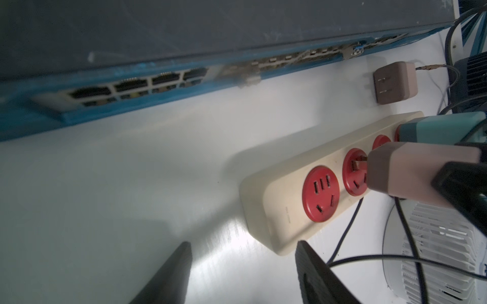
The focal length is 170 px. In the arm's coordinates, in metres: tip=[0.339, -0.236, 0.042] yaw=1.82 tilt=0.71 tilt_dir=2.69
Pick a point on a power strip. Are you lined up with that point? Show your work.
Power strip: at (274, 196)
Where the gripper would land if it went straight down: (225, 231)
Error right in the image: about 0.020 m
Error up in the image: about 0.025 m
Image right, in the arm's axes = (cos(yaw), sin(yaw)) = (cos(1.82), sin(1.82)) = (-0.247, 0.969)
Image up, in the arm's axes = (-sin(yaw), cos(yaw)) = (-0.969, -0.247)
Move = error right * image right + error up * image up = 0.020 * (-0.247, 0.969) + 0.025 * (-0.969, -0.247) = (-0.029, 0.013) m
Goal = tip + move = (0.339, -0.236) + (-0.029, 0.013) = (0.310, -0.223) m
Distance to move = sqrt((-0.029)^2 + 0.013^2) = 0.032 m
Lined up (within 0.02 m)? 0.032 >= 0.02, so no
